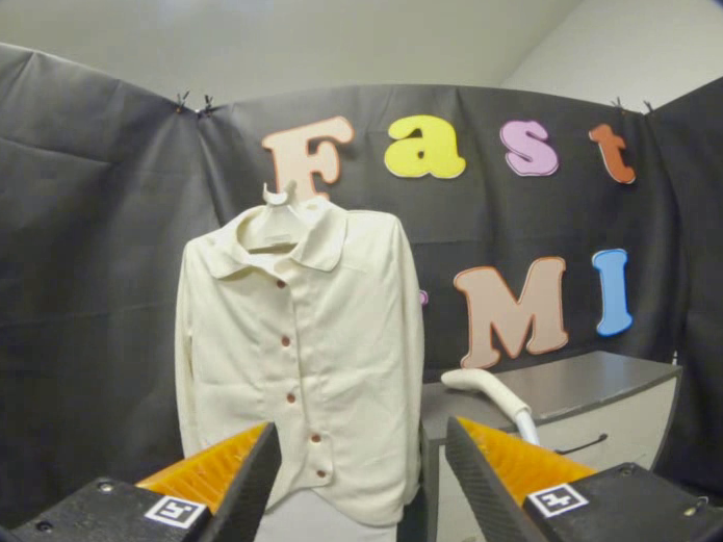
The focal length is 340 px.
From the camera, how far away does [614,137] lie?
0.944 meters

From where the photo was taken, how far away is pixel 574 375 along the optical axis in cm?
55.5

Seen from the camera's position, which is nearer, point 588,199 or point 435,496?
point 435,496

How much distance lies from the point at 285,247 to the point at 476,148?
2.360ft

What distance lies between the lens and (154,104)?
72.8cm

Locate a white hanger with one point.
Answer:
(277,213)

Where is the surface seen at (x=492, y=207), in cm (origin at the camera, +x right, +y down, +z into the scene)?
(37.2, -21.0, 90.8)

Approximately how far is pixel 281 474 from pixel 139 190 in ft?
2.482

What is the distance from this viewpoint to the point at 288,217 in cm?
56.1

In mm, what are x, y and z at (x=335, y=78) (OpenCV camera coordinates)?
(-194, -1611, 2107)

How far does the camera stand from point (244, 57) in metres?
1.793

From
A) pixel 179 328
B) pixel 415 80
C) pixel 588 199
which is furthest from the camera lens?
pixel 415 80

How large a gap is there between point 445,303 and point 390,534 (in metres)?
0.646

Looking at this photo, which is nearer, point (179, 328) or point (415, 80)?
point (179, 328)

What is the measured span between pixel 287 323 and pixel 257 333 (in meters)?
0.053

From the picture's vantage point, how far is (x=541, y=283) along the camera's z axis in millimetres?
872

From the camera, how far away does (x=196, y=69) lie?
5.757 ft

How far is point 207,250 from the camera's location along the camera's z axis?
54.5cm
